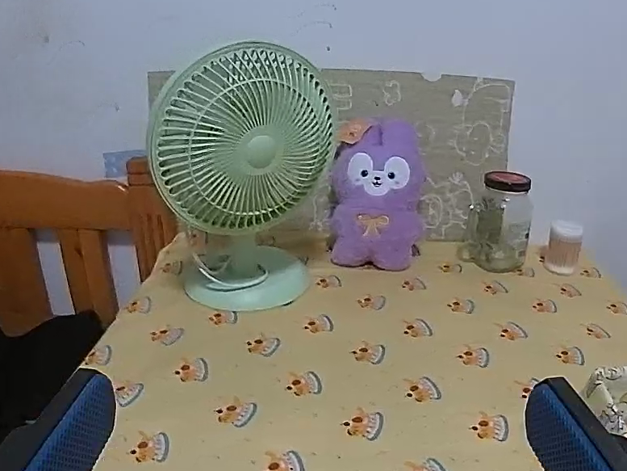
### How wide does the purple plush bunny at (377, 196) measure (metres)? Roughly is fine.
0.12 metres

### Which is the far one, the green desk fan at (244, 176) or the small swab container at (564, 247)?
the small swab container

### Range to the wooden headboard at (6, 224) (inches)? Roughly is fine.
32 inches

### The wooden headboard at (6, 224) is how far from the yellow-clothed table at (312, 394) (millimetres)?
708 millimetres

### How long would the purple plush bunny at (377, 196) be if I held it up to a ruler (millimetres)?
226 millimetres

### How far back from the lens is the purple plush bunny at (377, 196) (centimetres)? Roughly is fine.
70 centimetres

